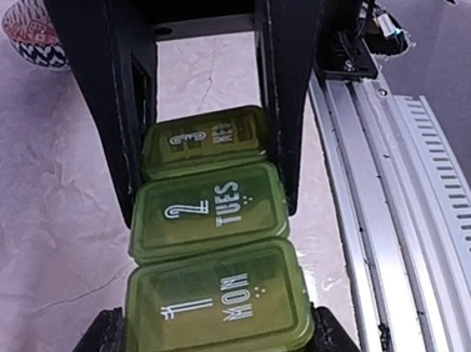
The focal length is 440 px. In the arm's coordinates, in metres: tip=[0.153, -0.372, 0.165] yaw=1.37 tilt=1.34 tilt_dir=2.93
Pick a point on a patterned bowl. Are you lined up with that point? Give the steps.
Patterned bowl: pixel (26, 24)
Going straight down, the gripper lands at: (212, 329)
Offset right in the image ≈ -0.185 m
Offset up in the image ≈ 0.356 m
Image right, in the arm's axes = (cos(yaw), sin(yaw)) = (cos(1.37), sin(1.37)) = (0.199, 0.980)
Image up, in the arm's axes = (-sin(yaw), cos(yaw)) = (-0.980, 0.199)
Move = offset right × image right + offset up × image up = -0.185 × (0.199, 0.980) + 0.356 × (-0.980, 0.199) = (-0.386, -0.110) m
Goal = tip + move = (0.153, -0.372) + (-0.386, -0.110) = (-0.233, -0.482) m
Distance to move = √((-0.386)² + (-0.110)²) = 0.401 m
Lined up (within 0.02 m)? 0.401 ≥ 0.02, so no
